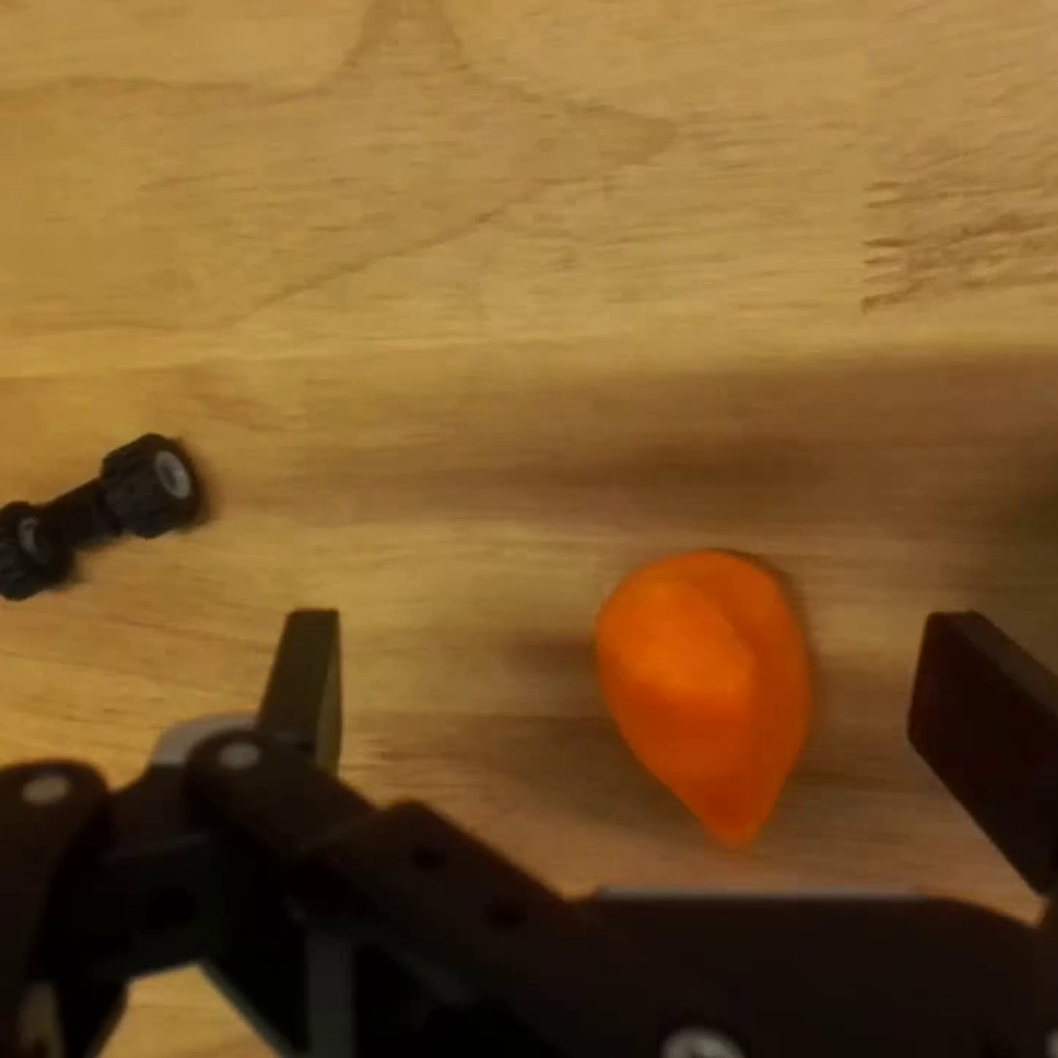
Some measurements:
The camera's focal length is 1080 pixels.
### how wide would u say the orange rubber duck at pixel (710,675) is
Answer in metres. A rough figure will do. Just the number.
0.04

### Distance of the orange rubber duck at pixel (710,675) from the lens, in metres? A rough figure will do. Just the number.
0.18

